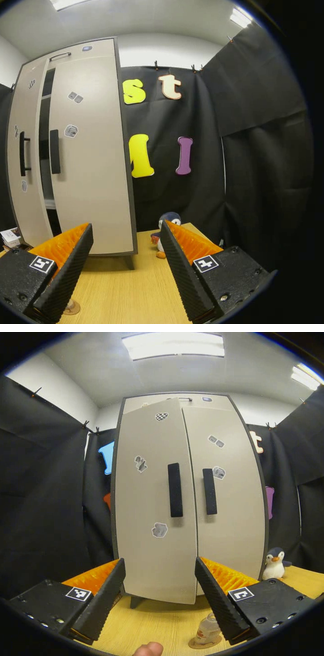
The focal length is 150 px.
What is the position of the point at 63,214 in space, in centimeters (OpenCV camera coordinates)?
(-29.6, 18.3, 36.4)

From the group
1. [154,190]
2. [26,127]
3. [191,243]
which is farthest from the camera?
[154,190]

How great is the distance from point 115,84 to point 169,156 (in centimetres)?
77.5

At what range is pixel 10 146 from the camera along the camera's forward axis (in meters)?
0.344

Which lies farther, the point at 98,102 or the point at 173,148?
the point at 173,148

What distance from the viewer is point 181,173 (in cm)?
116.4

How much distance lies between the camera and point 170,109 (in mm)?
1171

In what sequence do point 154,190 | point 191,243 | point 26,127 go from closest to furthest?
point 191,243 → point 26,127 → point 154,190

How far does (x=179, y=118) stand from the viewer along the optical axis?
120.5cm

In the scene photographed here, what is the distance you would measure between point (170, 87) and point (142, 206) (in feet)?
3.849

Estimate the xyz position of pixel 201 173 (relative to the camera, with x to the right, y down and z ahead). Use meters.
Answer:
(0.334, 0.102, 1.214)

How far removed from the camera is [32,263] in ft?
0.130

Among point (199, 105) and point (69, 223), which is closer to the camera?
point (69, 223)

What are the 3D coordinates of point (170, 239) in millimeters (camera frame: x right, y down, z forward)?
(12, 76, 115)

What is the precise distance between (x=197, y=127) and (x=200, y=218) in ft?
2.851

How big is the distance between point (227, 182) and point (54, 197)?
1253 millimetres

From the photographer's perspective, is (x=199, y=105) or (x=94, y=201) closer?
(x=94, y=201)

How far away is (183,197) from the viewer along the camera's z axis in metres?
1.162

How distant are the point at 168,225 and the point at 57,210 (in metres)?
0.401

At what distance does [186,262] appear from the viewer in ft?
0.255

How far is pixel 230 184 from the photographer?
3.877 ft

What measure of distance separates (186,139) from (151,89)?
56.3 cm

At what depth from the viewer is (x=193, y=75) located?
1294mm
